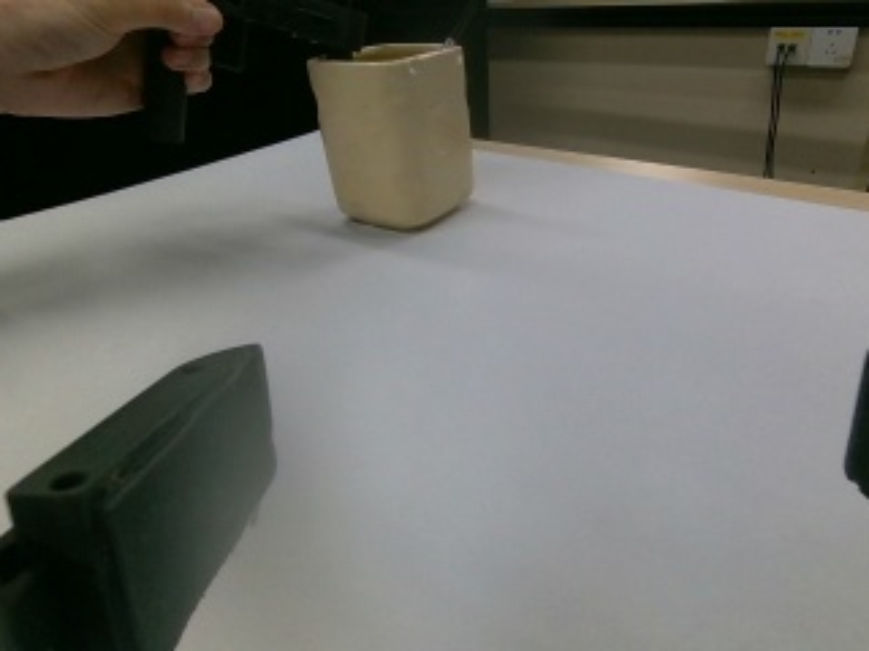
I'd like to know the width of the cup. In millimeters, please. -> About 96 mm.
